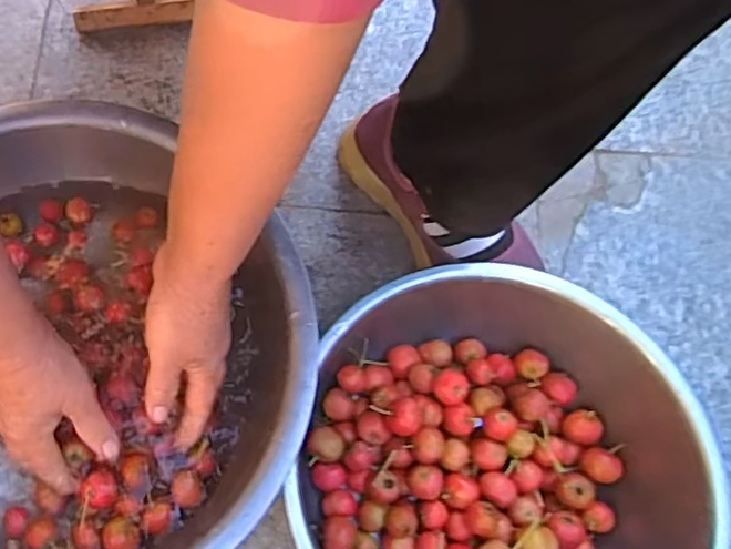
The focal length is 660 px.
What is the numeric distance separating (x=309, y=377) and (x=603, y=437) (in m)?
0.276

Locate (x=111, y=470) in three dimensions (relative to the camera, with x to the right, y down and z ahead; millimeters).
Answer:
(-193, 150, 466)

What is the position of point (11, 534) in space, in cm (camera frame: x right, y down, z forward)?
(-27.2, 20.1, 45.5)

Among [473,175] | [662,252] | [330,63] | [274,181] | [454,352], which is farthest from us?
[662,252]

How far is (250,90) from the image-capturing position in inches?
13.13

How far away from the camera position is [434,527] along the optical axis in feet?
1.779

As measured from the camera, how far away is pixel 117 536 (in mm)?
450

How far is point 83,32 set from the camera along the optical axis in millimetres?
642

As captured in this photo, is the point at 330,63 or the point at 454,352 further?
the point at 454,352

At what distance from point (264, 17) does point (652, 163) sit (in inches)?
21.68

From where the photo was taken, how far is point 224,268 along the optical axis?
40.9 centimetres

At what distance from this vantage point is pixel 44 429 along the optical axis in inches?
16.38

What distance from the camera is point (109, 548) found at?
450 millimetres

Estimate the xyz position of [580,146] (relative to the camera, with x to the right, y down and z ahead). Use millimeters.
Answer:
(107, -67, 391)

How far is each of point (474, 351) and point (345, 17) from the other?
36.3 cm

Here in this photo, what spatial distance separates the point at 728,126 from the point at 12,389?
0.750m

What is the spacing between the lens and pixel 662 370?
54.9 cm

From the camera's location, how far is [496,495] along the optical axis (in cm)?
55.1

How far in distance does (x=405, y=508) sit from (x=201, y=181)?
0.314m

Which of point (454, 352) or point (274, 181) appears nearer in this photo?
point (274, 181)

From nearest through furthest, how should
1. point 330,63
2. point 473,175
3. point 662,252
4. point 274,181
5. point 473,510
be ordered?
point 330,63
point 274,181
point 473,175
point 473,510
point 662,252

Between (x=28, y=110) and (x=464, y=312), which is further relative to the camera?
(x=464, y=312)

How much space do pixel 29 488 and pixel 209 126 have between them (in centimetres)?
33.1
